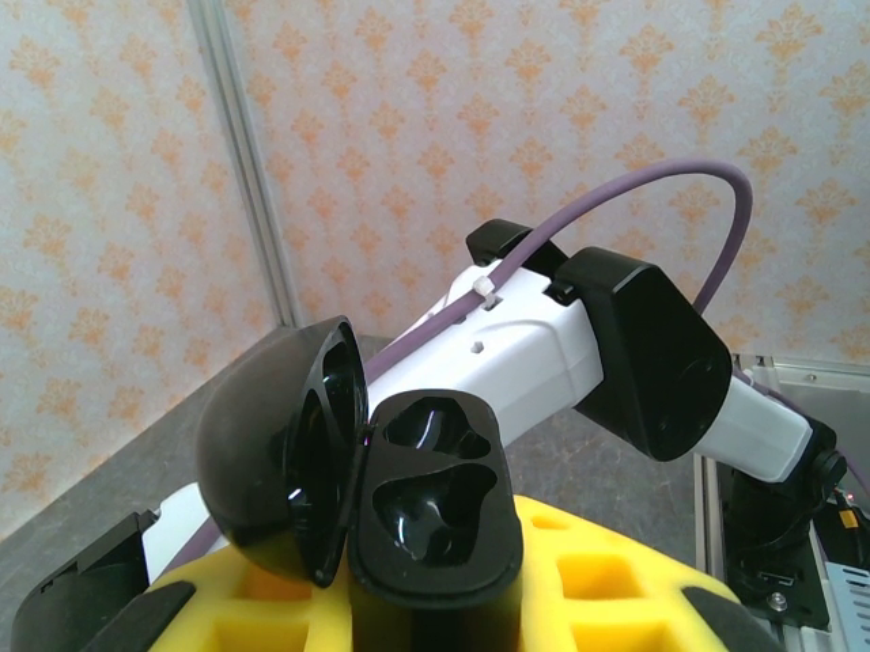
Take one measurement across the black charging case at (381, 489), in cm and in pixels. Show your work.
Physical span: about 4.1 cm
Opposite edges: (216, 391), (519, 571)
Span in the image = sqrt((519 - 216)^2 + (571 - 391)^2) = 352 px
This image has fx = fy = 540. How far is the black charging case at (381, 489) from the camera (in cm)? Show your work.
Distance from the camera = focal length * physical span / span in the image = 540 * 4.1 / 352 = 6.3 cm
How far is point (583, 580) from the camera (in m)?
0.068
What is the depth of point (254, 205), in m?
0.926
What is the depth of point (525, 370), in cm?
20.0
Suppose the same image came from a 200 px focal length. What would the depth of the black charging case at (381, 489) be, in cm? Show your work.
Distance from the camera = focal length * physical span / span in the image = 200 * 4.1 / 352 = 2.3 cm
